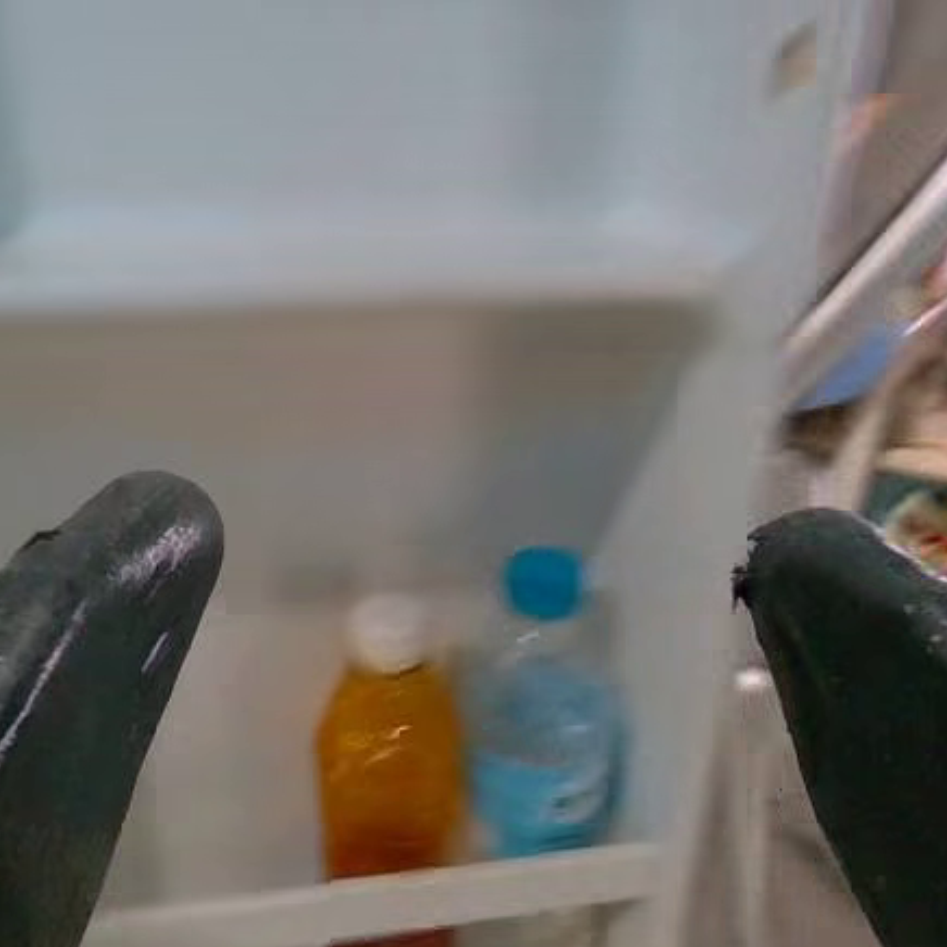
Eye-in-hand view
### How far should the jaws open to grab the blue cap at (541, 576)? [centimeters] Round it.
Something like 3cm.

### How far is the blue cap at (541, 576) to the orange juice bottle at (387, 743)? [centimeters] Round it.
About 9cm apart.

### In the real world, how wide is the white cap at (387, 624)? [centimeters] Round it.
Roughly 3cm.

